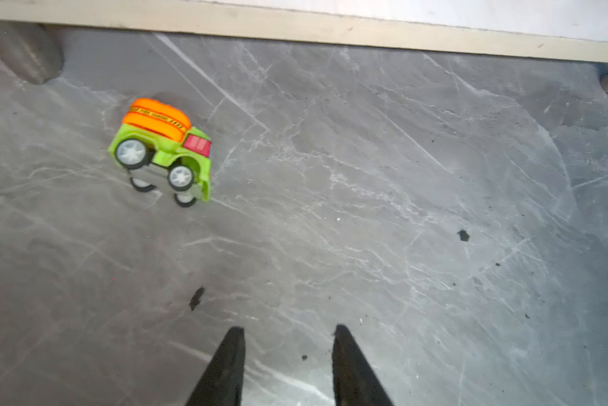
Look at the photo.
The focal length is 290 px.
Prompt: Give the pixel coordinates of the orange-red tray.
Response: I can't find the orange-red tray in this picture.

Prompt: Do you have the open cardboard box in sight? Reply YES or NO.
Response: NO.

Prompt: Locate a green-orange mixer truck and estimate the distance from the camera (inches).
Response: 161,149, 5.1 inches

